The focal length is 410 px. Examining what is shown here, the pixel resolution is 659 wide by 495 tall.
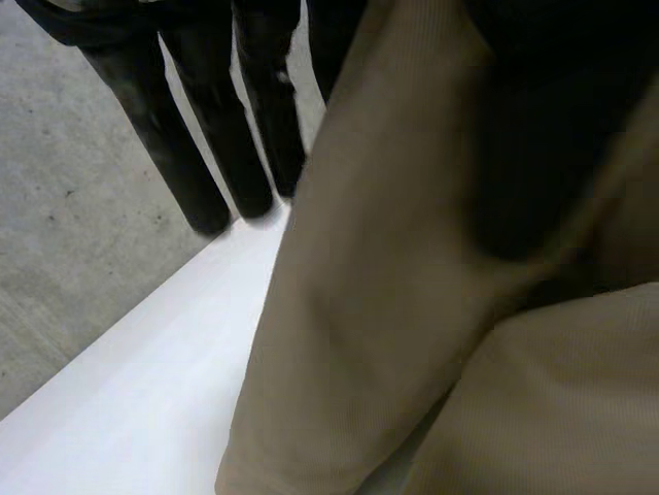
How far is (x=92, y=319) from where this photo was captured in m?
0.519

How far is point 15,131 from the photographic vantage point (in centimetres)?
48.3

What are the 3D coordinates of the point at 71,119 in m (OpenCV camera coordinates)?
(-0.341, -0.173, 0.527)

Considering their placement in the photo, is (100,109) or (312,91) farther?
(312,91)

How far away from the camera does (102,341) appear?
495 millimetres

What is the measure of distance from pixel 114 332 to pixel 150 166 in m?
0.247

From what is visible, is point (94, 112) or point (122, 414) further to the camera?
point (94, 112)

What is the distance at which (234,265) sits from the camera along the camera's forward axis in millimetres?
458

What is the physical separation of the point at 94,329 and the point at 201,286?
17.9 centimetres

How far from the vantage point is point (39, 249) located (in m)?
0.487

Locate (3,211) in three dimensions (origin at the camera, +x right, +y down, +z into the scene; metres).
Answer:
(-0.380, -0.045, 0.466)

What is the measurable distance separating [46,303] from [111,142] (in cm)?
23.0

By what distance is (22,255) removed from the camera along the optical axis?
0.474 metres

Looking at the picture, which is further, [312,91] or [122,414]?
[312,91]

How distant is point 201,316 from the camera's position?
37.6cm

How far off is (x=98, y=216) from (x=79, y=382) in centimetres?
23.0

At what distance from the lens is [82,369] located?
0.437 meters

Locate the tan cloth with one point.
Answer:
(391, 310)
